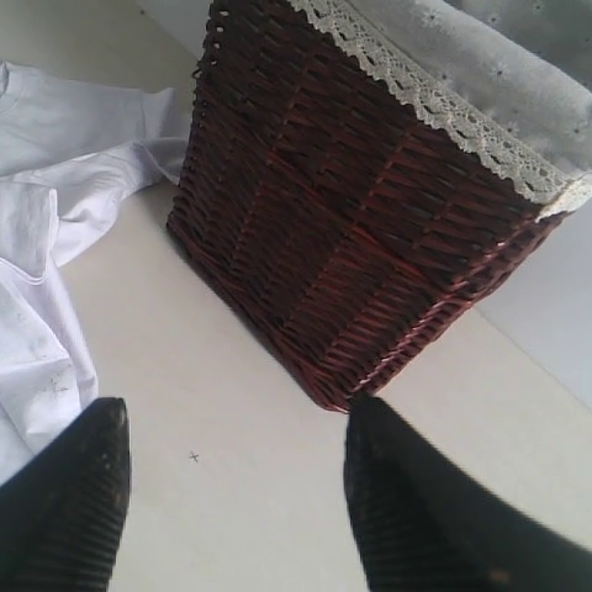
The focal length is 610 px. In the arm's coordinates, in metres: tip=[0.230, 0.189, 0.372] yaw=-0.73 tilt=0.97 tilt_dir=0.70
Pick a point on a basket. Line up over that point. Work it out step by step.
Basket: pixel (360, 210)
Where the gripper would land: below the image
Error right in the image ≈ 0.133 m
Error up in the image ≈ 0.238 m
Image right, in the arm's axes = (cos(yaw), sin(yaw)) = (cos(-0.73), sin(-0.73)) = (0.745, -0.667)
Image up, in the arm's axes = (-sin(yaw), cos(yaw)) = (0.667, 0.745)
Move = error right * image right + error up * image up = 0.133 * (0.745, -0.667) + 0.238 * (0.667, 0.745) = (0.258, 0.089) m
Target = tip + move = (0.230, 0.189) + (0.258, 0.089) = (0.488, 0.278) m
Distance to move = sqrt(0.258^2 + 0.089^2) = 0.273 m
Lined up to begin with (within 0.02 m)? 0.273 >= 0.02, so no
